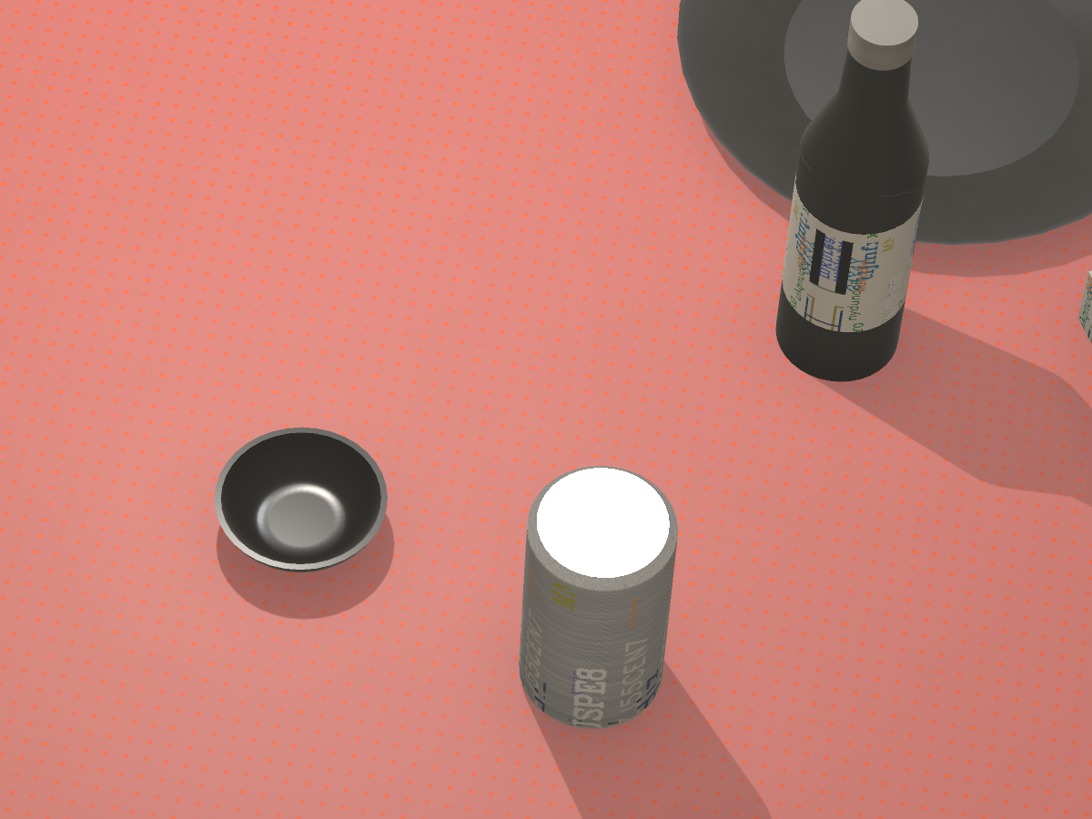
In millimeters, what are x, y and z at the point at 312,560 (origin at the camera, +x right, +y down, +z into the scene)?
(-108, 70, 2016)

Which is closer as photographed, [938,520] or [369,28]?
[938,520]

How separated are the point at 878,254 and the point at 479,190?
9.33 inches

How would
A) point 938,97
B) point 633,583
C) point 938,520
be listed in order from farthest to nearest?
point 938,97 → point 938,520 → point 633,583

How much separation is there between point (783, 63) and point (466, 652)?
39.0 centimetres

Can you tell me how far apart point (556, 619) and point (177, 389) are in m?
0.27

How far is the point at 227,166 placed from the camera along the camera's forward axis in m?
2.16

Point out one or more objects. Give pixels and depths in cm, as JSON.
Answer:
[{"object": "bottle", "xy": [856, 207], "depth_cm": 198.5}, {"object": "bowl", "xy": [300, 499], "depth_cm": 203.7}]

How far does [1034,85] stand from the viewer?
7.226 feet

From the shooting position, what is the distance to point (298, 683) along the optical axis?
198.2 centimetres

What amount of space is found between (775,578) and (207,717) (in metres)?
0.27

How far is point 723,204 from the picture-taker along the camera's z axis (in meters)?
2.15

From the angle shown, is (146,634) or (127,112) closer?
(146,634)

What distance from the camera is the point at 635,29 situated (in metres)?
2.22

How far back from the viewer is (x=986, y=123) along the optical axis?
218.7cm

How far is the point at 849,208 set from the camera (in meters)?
1.99

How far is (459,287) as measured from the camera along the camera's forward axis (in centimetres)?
211.9

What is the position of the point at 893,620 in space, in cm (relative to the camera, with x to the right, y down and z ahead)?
(16.1, 9.8, 201.5)
